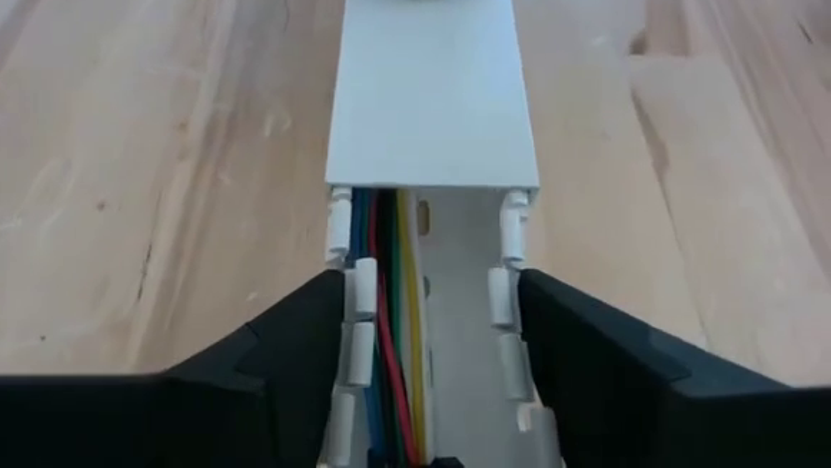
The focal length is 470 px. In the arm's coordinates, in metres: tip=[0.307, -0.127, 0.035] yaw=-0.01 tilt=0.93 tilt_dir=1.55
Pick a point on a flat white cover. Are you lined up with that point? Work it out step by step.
Flat white cover: pixel (429, 82)
Going straight down, the gripper lands at: (420, 298)
Error right in the image ≈ 0.003 m
Error up in the image ≈ 0.051 m
Image right, in the arm's axes = (cos(yaw), sin(yaw)) = (cos(-0.01), sin(-0.01)) = (1.000, -0.010)
Image up, in the arm's axes = (-sin(yaw), cos(yaw)) = (0.010, 1.000)
Move = error right * image right + error up * image up = 0.003 * (1.000, -0.010) + 0.051 * (0.010, 1.000) = (0.004, 0.051) m
Target = tip + move = (0.307, -0.127) + (0.004, 0.051) = (0.311, -0.076) m
Distance to move = sqrt(0.004^2 + 0.051^2) = 0.051 m
Lined up (within 0.02 m)? 0.051 >= 0.02, so no
